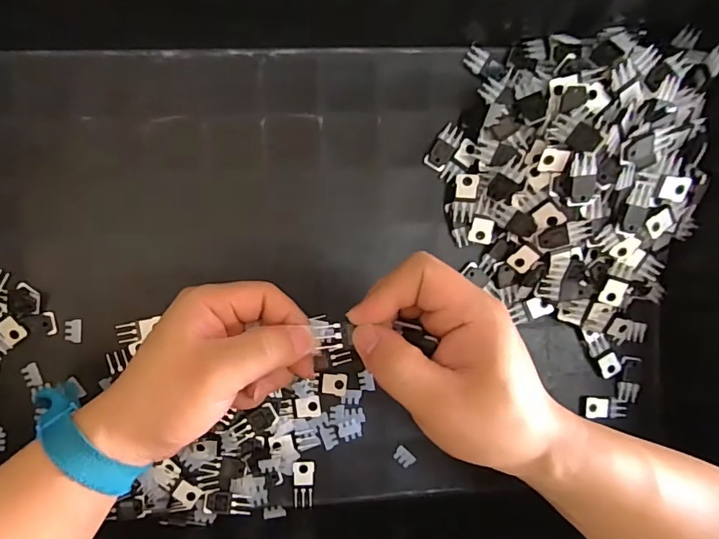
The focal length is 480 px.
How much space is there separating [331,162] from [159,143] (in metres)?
0.123

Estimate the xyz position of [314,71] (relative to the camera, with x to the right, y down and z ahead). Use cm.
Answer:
(-3.4, -13.9, 34.8)

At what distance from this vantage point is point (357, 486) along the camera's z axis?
0.359 m

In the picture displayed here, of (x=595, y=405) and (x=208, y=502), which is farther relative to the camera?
(x=595, y=405)

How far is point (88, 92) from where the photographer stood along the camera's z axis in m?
0.312

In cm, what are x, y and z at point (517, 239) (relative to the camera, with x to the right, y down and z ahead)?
(11.0, -2.1, 37.6)

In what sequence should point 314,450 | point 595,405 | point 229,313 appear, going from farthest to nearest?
point 595,405 → point 314,450 → point 229,313

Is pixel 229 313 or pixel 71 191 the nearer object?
pixel 229 313

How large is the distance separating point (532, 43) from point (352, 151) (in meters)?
0.148

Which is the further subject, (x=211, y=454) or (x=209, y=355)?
(x=211, y=454)

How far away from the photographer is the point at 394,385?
23.4 centimetres

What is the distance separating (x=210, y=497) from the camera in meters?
0.328

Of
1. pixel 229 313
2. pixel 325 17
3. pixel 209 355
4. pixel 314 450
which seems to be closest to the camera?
pixel 209 355

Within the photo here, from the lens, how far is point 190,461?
324mm

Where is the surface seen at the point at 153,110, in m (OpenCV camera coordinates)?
(-0.146, -0.112, 0.325)

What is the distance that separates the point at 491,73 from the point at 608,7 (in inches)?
3.22

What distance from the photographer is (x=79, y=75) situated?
0.310 m

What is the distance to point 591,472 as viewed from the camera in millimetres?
255

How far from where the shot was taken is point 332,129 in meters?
0.354

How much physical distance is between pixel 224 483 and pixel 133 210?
20.9cm

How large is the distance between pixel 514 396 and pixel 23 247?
1.043ft

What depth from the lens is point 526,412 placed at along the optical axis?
24.4 cm

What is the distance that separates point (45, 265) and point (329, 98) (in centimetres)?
23.3
